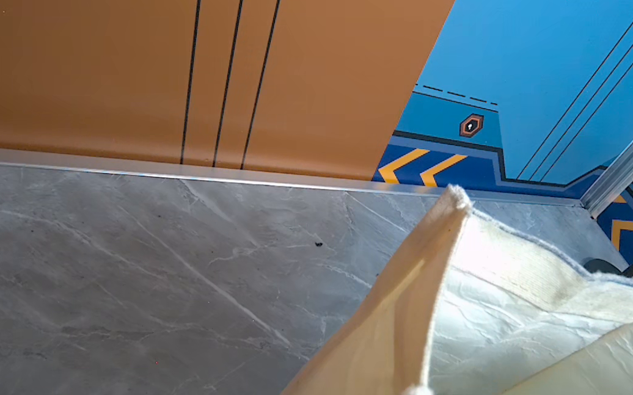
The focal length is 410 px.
Does the spot at column 8, row 207 appear deeper in the image than the spot at column 26, row 369?
1) No 2) Yes
Answer:
2
Does the spot at column 16, row 366 appear deeper in the image than the spot at column 369, row 50?
1) Yes 2) No
Answer:
2
Does the spot at column 44, row 317 appear deeper in the image than the spot at column 107, row 212?
1) No 2) Yes
Answer:
1
Determine the distance from the spot at column 107, row 212 to the spot at column 8, row 207.
1) 14.2 centimeters 2) 7.2 centimeters
Answer:
2
Would you say the spot at column 608, row 43 sits under 100 centimeters away from the camera?
1) Yes 2) No
Answer:
1
Report the point-to-point distance between the spot at column 608, row 43 and the spot at column 369, row 50.
1) 43.2 centimeters 2) 87.9 centimeters
Answer:
1
